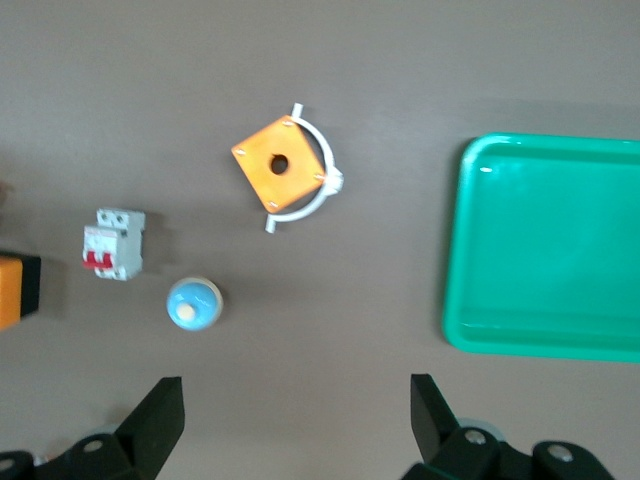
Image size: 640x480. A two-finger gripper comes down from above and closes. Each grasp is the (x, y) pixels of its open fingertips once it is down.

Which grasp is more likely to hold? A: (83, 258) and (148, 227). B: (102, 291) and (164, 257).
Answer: A

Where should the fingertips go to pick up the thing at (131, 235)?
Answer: [[82, 235], [146, 249]]

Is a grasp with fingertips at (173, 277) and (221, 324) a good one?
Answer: Yes

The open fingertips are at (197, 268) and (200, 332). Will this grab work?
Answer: Yes

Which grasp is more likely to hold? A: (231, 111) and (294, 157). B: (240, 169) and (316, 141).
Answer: B

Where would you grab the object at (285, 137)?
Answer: [[249, 186], [318, 144]]

